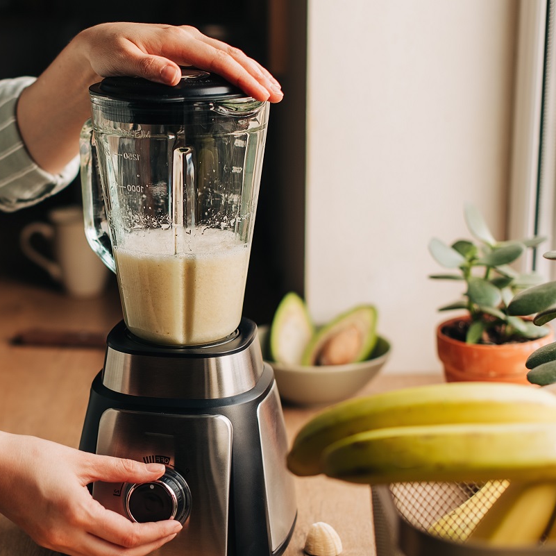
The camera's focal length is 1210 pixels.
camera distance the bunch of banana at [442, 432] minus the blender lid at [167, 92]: -17.7 centimeters
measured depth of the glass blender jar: 104.8 centimeters
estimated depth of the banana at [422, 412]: 80.7 centimeters
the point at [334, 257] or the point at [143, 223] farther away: The point at [334, 257]
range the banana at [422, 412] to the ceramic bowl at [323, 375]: 51.1 centimeters
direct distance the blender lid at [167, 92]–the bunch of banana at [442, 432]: 35.1 centimeters
